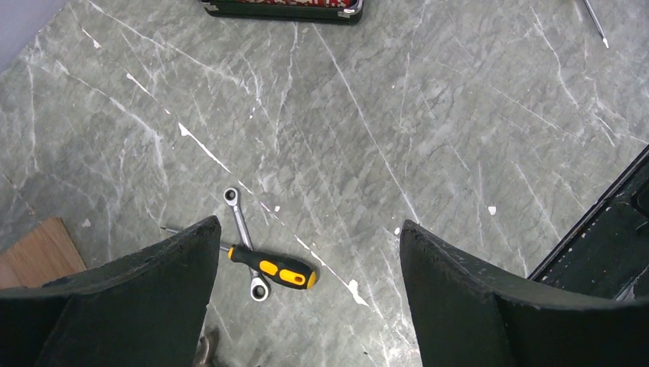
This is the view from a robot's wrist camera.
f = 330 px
Operator: Estimate how far the point at column 21, row 243 lies from the screwdriver near column 271, row 267 in the physical scene. In inches, please.
Robot: About 13.5 inches.
Operator: What's the camera's distance to the screwdriver near column 271, row 267? In inches, please.
Robot: 14.2 inches or so.
Operator: Let me know the depth of the point at column 21, row 243. In inches, please.
Robot: That's 16.7 inches.
Operator: distance camera the point at column 254, row 63
In inches, please.
Robot: Roughly 16.8 inches from the viewpoint.
Operator: Ranking the point at column 233, row 338 and the point at column 190, row 297 by distance from the camera, which comes out farther?
Robot: The point at column 233, row 338 is the more distant one.
Operator: Which one is less deep in the scene, the point at column 462, row 334 or the point at column 240, row 187?
Robot: Looks like the point at column 462, row 334.
